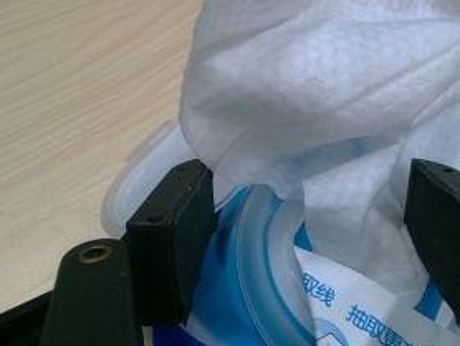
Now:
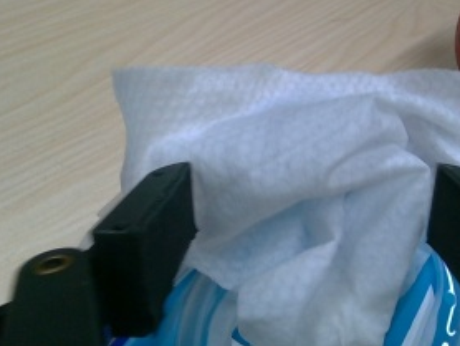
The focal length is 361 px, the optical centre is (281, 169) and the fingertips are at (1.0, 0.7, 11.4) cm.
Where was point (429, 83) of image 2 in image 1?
out of view
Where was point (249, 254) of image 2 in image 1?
[302, 166]
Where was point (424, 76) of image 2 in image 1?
out of view
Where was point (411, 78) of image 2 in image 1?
out of view
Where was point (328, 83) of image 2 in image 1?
out of view
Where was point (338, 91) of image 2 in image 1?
[384, 6]
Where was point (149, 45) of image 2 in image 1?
[160, 17]
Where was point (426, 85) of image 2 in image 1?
out of view
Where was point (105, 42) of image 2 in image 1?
[115, 15]
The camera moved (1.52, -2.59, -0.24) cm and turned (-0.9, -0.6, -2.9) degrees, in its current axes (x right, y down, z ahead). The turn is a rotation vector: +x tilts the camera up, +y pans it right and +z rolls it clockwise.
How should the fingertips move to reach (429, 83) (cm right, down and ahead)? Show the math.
Same point in image 1: out of view, so can't triangulate
Estimated depth ≈ 10.8 cm
Right of the camera = (x - centre x) * depth / focal length = (429 - 281) * 10.8 / 361 = 4.4 cm
Down from the camera = (y - centre y) * depth / focal length = (83 - 169) * 10.8 / 361 = -2.6 cm
Offset = (right, down, depth) - fingertips = (4.4, -2.6, 10.8) - (1.0, 0.7, 11.4) = (3.4, -3.3, -0.6) cm
If I closed now, would that point be between the fingertips? no
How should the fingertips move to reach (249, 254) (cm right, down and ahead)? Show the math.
Same point in image 1: (302, 166)
Lens distortion: small
With the camera's turn undone = (302, 166) rotated by (0.9, 0.6, 2.9) degrees = (306, 161)
Parallax in y = 161 - 254 = -93 px
Pixels from centre = 161 - 169 = -8 px
Depth = (focal length * move down - pixels from centre * move ahead) / parallax = (361 * (-2.59) - (-8) * (-0.24)) / (-93) = (-934.99 - 1.92) / (-93) = -936.91 / (-93) = 10.1 cm
Right of the camera = (x - centre x) * depth / focal length = (249 - 281) * 10.1 / 361 = -0.9 cm
Down from the camera = (y - centre y) * depth / focal length = (254 - 169) * 10.1 / 361 = 2.4 cm
Offset = (right, down, depth) - fingertips = (-0.9, 2.4, 10.1) - (1.0, 0.7, 11.4) = (-1.9, 1.7, -1.3) cm
If I closed now, would that point be between the fingertips? maybe
